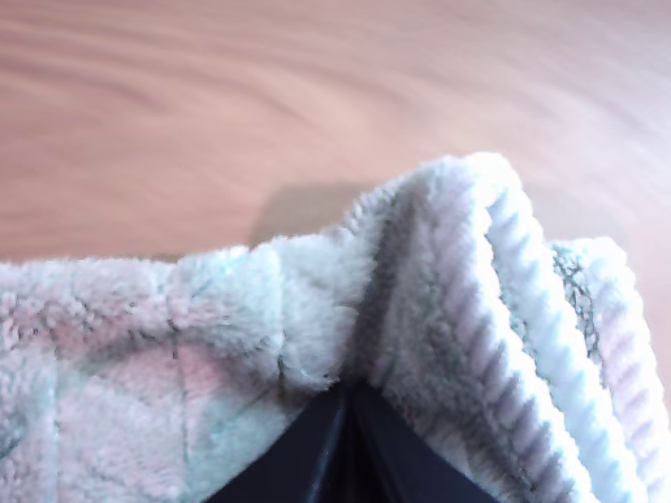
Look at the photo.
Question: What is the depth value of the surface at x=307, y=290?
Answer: roughly 11.5 cm

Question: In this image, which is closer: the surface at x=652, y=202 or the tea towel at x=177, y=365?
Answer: the tea towel at x=177, y=365

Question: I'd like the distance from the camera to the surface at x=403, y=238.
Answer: roughly 11.0 cm

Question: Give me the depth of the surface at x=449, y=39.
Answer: roughly 15.4 cm

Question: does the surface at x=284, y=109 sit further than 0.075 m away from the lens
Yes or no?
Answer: yes

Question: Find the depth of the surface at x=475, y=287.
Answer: roughly 10.0 cm

